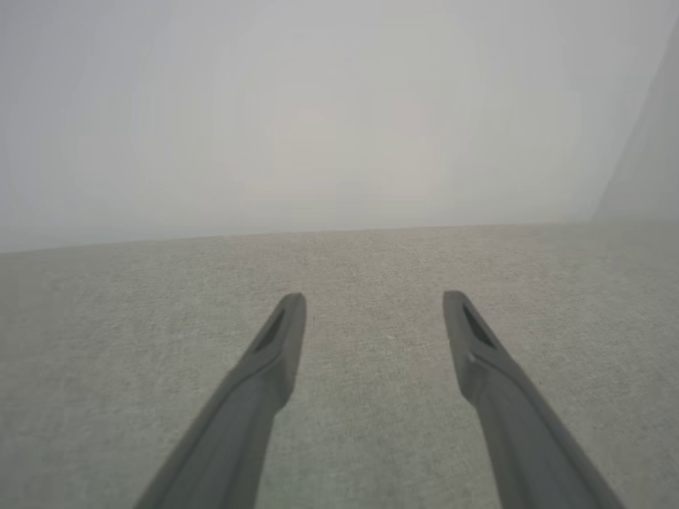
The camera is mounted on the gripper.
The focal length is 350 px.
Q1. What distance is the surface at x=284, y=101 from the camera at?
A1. 456 millimeters

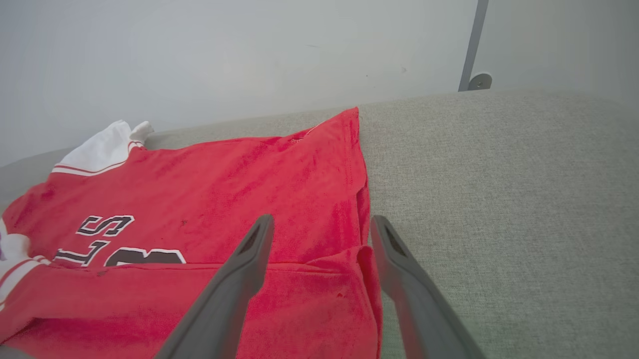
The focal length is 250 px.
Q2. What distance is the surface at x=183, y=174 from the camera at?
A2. 276 millimeters

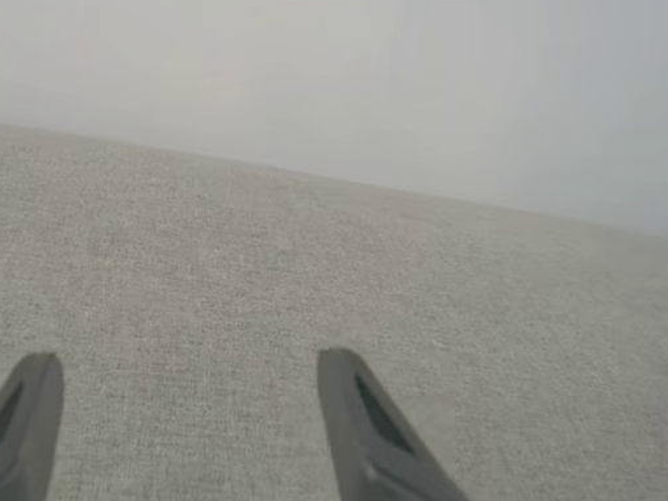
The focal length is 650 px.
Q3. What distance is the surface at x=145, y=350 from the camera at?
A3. 210 millimeters

